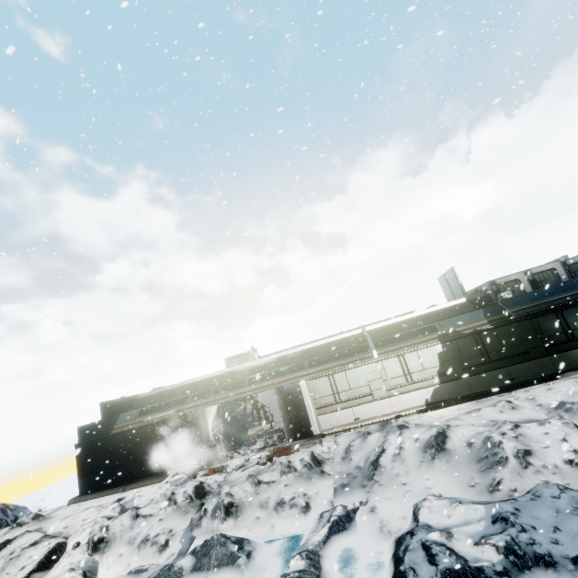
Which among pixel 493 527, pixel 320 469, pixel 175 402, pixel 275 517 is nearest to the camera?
pixel 493 527

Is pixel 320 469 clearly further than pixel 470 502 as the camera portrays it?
Yes

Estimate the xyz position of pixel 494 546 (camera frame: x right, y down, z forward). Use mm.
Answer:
(4098, 5146, 5840)

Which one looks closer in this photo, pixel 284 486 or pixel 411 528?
pixel 411 528

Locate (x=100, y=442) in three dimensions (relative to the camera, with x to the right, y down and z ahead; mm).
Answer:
(-10881, 8911, 16841)

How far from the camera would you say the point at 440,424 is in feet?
38.6

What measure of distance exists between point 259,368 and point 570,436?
1396 cm

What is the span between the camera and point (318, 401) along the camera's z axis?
48.7 feet

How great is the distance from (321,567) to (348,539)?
50.6 inches

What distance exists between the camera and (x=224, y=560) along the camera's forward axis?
819 centimetres

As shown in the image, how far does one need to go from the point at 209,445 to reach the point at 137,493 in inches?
152

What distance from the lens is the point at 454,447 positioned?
9698mm

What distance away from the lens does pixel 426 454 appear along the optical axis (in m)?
9.86

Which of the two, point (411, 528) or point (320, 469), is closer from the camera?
point (411, 528)

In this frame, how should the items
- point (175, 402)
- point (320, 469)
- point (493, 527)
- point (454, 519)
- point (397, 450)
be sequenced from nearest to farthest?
point (493, 527)
point (454, 519)
point (397, 450)
point (320, 469)
point (175, 402)

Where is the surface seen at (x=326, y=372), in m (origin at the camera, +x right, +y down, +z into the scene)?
(1.95, 4.40, 15.26)

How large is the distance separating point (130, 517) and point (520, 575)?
40.6 feet

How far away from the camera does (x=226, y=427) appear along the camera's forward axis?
23.9 metres

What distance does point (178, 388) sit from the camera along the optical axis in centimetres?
1941

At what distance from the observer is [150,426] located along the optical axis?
53.8 ft

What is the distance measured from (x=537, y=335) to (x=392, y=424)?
7.95 meters

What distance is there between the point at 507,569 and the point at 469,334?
10.1 meters

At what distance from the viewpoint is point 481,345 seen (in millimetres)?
13824
